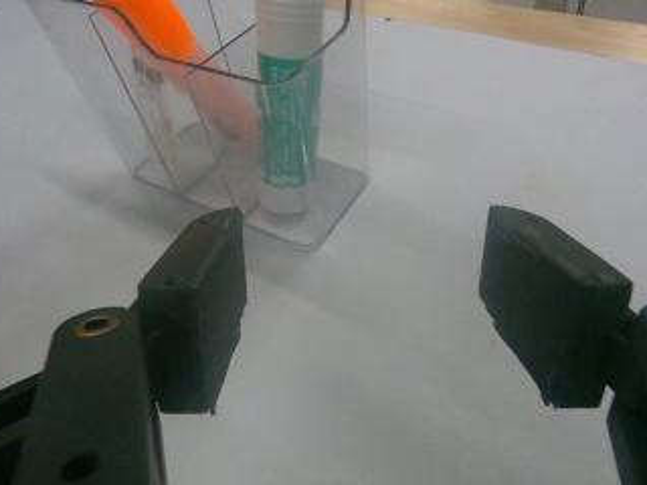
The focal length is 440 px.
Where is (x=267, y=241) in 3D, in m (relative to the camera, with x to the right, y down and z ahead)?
(-0.027, 0.000, 0.213)

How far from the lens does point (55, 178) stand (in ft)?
0.851

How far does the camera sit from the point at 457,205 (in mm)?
216

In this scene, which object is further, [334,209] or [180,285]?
[334,209]

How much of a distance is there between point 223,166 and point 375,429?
0.120 metres

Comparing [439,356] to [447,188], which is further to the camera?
[447,188]

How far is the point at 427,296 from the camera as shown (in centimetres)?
18.4

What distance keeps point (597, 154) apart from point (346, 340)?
169 millimetres

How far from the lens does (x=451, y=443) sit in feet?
0.482

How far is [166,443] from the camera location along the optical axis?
0.514 feet

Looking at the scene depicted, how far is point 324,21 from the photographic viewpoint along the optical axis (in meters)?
0.179

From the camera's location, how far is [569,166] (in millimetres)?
225

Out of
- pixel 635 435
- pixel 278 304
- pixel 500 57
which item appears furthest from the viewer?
pixel 500 57

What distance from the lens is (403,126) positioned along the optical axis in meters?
0.259

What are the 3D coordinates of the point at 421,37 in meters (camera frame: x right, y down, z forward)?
(0.073, -0.152, 0.323)

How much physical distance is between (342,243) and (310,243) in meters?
0.016

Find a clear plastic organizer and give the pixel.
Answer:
[346,112]

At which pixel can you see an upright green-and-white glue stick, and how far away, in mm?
(286,112), 148 mm

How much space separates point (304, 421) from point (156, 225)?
0.419 ft
